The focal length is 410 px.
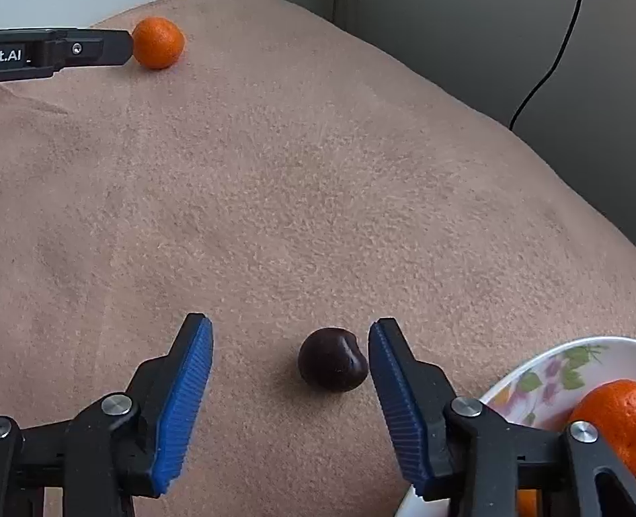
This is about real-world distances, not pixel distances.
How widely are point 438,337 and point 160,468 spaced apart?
0.13 metres

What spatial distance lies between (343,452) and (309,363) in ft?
0.12

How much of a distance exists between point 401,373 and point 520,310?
4.05 inches

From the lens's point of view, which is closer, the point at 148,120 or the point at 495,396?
the point at 495,396

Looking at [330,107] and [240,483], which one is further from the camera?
[330,107]

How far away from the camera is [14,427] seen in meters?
0.06

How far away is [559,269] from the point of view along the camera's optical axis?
184mm

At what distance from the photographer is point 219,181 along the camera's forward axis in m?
0.20

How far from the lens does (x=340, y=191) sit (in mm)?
198

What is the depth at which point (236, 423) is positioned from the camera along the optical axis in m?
0.14

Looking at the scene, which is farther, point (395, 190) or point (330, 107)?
point (330, 107)

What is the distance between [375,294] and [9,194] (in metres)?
0.20

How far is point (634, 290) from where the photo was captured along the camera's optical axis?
7.13 inches

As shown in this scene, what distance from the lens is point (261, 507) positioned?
0.13 m

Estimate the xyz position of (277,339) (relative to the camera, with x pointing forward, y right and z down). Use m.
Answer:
(0.160, -0.015, 0.032)

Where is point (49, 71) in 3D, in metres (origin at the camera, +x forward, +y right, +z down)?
(0.124, -0.103, -0.071)

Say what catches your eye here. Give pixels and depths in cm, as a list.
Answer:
- pink towel (217, 213): 18.8 cm
- dark round fruit (331, 360): 14.1 cm
- flowered plate (540, 368): 12.7 cm

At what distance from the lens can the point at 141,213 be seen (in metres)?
0.18
